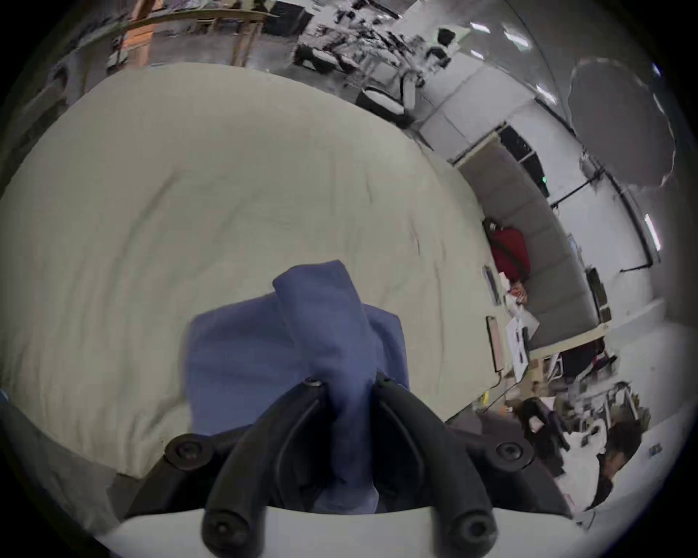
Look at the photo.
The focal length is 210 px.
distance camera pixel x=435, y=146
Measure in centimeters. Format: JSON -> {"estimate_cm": 240.1}
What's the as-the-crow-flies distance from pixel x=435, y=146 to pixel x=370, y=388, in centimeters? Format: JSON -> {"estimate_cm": 327.6}
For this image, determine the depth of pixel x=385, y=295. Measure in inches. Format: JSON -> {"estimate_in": 12.3}
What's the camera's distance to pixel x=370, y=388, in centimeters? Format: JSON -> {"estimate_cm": 8.8}
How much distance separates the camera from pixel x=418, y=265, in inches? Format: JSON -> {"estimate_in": 15.2}
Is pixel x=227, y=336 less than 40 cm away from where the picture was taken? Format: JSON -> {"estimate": true}
